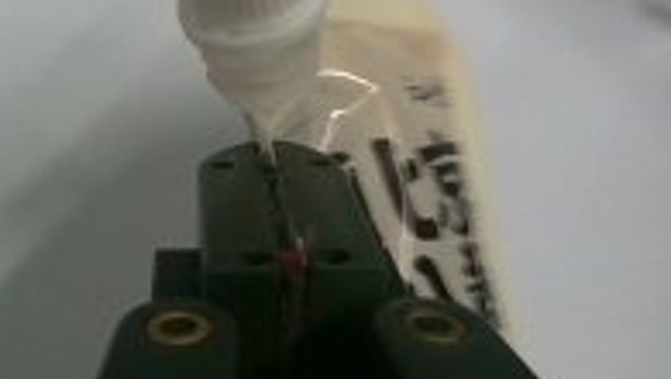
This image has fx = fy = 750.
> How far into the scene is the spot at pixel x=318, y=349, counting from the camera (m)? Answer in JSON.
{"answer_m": 0.079}
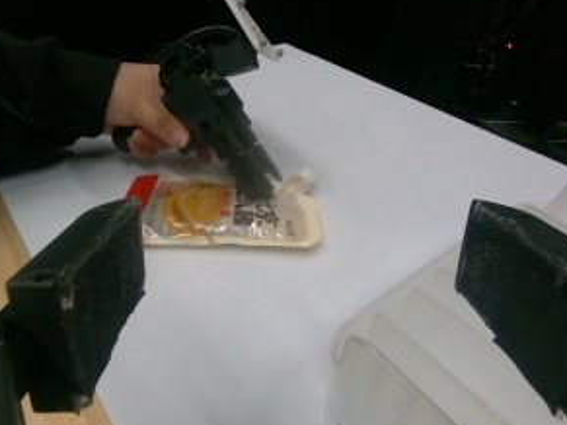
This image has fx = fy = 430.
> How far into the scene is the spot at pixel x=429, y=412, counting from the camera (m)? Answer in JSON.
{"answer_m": 0.155}
